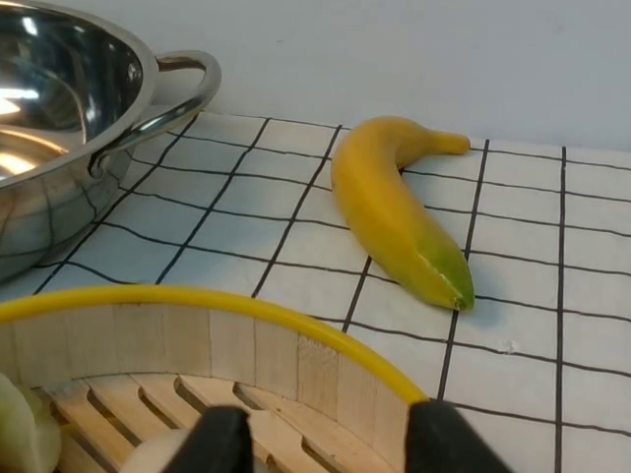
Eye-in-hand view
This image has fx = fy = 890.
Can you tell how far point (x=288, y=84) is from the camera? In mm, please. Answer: approximately 588 millimetres
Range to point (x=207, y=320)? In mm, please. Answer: approximately 330 millimetres
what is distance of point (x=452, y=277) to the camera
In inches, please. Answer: approximately 16.3 inches
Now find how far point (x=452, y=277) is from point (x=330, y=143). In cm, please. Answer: approximately 18.2 centimetres
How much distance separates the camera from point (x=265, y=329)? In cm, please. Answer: approximately 32.5 centimetres
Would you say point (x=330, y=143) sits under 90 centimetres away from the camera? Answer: yes
